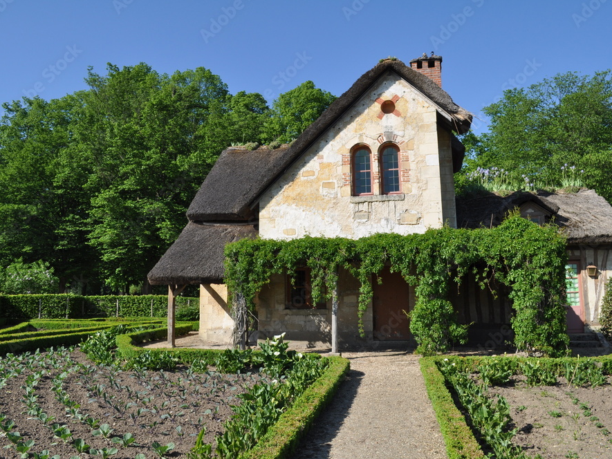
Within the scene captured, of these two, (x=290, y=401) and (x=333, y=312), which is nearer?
(x=290, y=401)

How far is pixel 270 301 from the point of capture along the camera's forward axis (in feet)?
47.1

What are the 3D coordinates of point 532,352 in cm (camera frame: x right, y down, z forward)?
(509, 276, 1092)

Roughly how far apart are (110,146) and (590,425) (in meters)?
29.4

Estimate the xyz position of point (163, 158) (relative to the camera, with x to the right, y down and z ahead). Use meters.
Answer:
(-8.42, -4.19, 28.92)

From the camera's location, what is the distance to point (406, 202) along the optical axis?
13237 mm

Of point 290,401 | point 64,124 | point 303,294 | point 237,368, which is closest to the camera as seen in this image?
point 290,401

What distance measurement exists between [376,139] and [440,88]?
2.16 metres

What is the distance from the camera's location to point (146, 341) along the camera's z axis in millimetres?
15782

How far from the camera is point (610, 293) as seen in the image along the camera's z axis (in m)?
14.8

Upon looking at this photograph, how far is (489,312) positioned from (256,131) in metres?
22.3

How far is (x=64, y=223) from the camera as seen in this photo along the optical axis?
3069 cm

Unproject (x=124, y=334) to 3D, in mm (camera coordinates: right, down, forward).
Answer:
(-5700, 3296, 15398)

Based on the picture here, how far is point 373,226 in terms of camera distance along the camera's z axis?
13.4m

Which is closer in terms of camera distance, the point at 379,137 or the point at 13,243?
the point at 379,137

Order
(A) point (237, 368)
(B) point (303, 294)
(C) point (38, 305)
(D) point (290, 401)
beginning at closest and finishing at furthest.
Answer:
(D) point (290, 401), (A) point (237, 368), (B) point (303, 294), (C) point (38, 305)

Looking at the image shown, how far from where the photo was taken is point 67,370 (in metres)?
9.83

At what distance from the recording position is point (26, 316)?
23740 millimetres

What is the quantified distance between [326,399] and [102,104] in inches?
1261

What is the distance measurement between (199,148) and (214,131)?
1.70 metres

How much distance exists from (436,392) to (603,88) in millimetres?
29102

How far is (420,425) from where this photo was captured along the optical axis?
6882mm

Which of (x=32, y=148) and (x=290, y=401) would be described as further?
(x=32, y=148)
